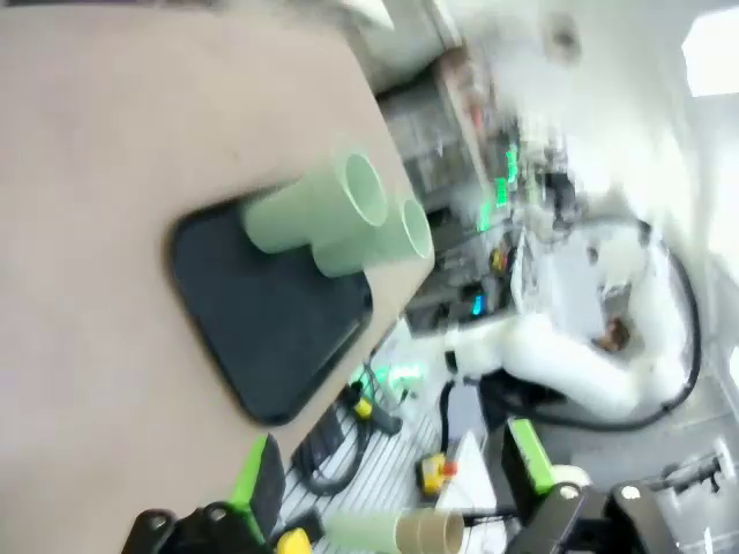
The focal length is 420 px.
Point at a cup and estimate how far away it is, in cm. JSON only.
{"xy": [337, 201], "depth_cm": 42.9}
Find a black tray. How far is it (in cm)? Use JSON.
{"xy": [275, 322], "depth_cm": 51.5}
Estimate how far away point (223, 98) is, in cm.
52.0
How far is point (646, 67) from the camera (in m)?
2.922
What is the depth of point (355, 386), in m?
0.835
